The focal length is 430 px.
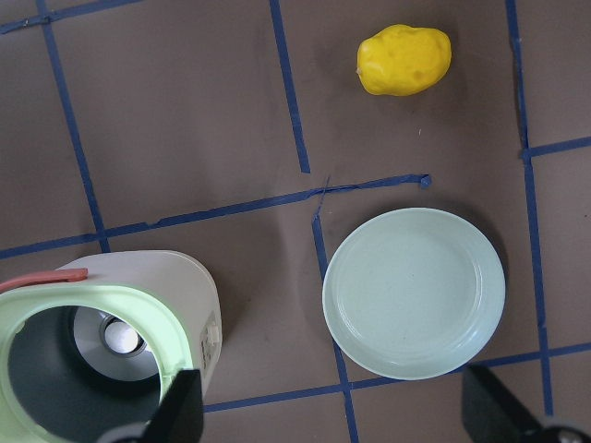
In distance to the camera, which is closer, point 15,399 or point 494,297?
point 15,399

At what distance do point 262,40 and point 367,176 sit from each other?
0.18 metres

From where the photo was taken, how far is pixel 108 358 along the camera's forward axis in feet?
1.51

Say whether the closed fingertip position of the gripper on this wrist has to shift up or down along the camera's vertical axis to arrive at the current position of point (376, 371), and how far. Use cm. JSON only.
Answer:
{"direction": "down", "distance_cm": 11.5}

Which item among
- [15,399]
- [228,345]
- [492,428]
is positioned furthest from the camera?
[228,345]

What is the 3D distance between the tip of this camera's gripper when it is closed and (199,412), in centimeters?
4.8

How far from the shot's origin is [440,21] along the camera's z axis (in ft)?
1.45

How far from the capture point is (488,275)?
47.7 cm

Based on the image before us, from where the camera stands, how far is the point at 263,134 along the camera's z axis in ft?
1.54

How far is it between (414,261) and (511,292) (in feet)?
0.40

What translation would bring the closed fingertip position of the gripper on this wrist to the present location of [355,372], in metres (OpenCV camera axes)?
(0.055, 0.126, 0.358)

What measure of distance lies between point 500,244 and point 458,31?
236 mm

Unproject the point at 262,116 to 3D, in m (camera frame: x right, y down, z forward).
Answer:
(-0.042, -0.111, 0.465)

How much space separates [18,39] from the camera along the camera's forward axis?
45.4cm

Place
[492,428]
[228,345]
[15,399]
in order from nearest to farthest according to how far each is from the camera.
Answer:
[492,428]
[15,399]
[228,345]

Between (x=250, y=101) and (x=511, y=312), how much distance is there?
1.261ft

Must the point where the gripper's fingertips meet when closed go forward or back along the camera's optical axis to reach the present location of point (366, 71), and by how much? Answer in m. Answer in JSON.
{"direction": "forward", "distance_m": 0.253}

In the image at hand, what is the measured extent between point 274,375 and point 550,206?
0.38 metres

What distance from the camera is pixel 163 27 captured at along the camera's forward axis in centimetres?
45.0

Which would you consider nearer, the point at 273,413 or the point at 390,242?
the point at 390,242

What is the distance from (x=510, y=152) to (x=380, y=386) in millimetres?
311

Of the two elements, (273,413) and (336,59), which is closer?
(336,59)

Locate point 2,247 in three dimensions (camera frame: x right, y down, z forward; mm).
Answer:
(-351, 34, 499)

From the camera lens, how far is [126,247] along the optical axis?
19.54 inches

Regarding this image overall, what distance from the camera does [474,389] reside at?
136 mm

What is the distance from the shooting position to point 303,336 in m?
0.51

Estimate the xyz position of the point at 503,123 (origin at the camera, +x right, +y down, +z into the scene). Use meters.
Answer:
(0.218, -0.103, 0.459)
